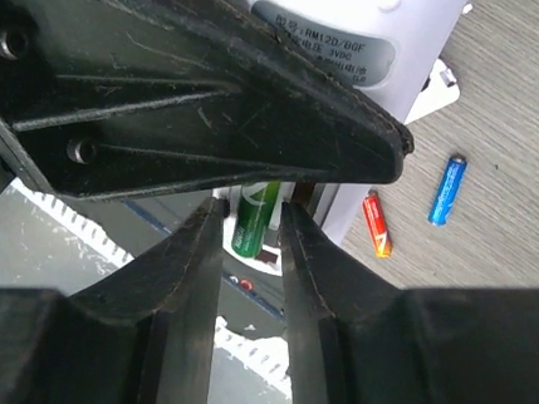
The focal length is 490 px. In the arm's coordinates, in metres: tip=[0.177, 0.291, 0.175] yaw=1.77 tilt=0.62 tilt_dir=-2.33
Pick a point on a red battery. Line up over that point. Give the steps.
Red battery: pixel (373, 212)
Going straight down, the gripper lands at: (250, 208)
Gap right in the image ≈ 0.016 m
Gap up in the image ≈ -0.078 m
Image right, in the arm's axes = (cos(yaw), sin(yaw)) = (cos(1.77), sin(1.77)) = (-0.198, 0.980)
Image up, in the arm's axes = (-sin(yaw), cos(yaw)) = (-0.980, -0.198)
Move = gap right × image right + gap up × image up = 0.016 × (-0.198, 0.980) + (-0.078) × (-0.980, -0.198) = (0.073, 0.031) m
Target = tip + move = (0.177, 0.291) + (0.073, 0.031) = (0.250, 0.322) m
Distance to move = √(0.073² + 0.031²) = 0.079 m
Lined up before the move (within 0.02 m)? 0.079 ≥ 0.02, so no
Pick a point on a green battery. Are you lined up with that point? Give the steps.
Green battery: pixel (259, 198)
Going straight down, the gripper lands at: (250, 208)
Gap right in the image ≈ 0.007 m
Gap up in the image ≈ 0.010 m
Image right, in the arm's axes = (cos(yaw), sin(yaw)) = (cos(1.77), sin(1.77)) = (-0.198, 0.980)
Image up, in the arm's axes = (-sin(yaw), cos(yaw)) = (-0.980, -0.198)
Move = gap right × image right + gap up × image up = 0.007 × (-0.198, 0.980) + 0.010 × (-0.980, -0.198) = (-0.011, 0.005) m
Target = tip + move = (0.177, 0.291) + (-0.011, 0.005) = (0.166, 0.296) m
Distance to move = √((-0.011)² + 0.005²) = 0.012 m
Lined up (within 0.02 m)? 0.012 < 0.02, so yes
